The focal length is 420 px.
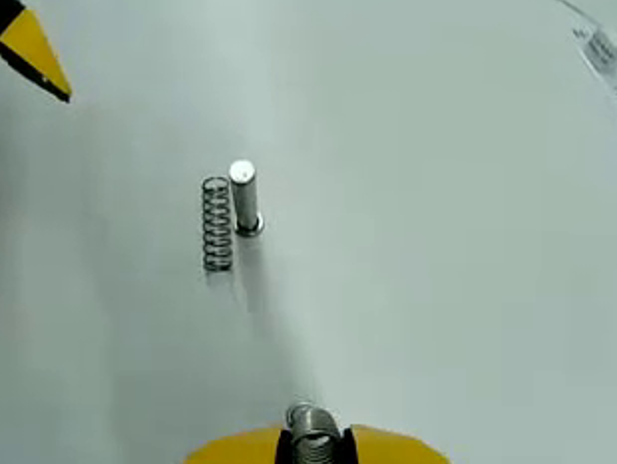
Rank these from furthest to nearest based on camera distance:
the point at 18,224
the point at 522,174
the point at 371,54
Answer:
the point at 371,54, the point at 522,174, the point at 18,224

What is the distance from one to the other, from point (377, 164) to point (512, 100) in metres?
0.135

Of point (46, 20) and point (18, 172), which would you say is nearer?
point (18, 172)

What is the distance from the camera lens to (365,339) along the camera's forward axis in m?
0.213

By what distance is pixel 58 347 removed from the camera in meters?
0.197

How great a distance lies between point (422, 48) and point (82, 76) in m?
0.263

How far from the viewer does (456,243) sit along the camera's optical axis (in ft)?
0.781

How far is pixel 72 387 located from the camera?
18.9cm

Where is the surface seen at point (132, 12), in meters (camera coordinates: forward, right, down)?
(0.299, -0.150, -0.185)

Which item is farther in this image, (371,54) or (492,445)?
(371,54)

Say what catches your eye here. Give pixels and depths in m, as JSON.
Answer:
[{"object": "held spring", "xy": [307, 447], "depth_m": 0.109}]

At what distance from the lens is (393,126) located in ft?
0.876

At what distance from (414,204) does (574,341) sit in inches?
5.34

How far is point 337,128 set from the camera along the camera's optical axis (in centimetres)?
26.3

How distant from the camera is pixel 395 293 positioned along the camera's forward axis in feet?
0.734

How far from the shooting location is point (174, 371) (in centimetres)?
19.9

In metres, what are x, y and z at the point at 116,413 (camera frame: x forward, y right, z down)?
(0.187, -0.100, 0.093)

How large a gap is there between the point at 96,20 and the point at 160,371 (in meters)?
0.290
